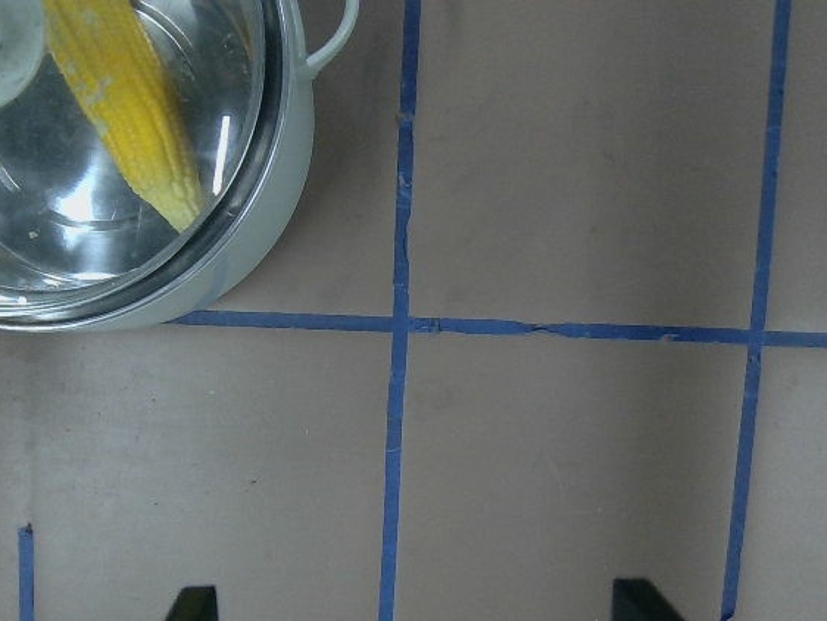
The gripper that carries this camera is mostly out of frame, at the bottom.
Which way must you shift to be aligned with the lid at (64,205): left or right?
left
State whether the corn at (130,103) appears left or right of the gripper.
left
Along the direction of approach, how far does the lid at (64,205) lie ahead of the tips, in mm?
254
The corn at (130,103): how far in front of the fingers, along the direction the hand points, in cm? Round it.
20
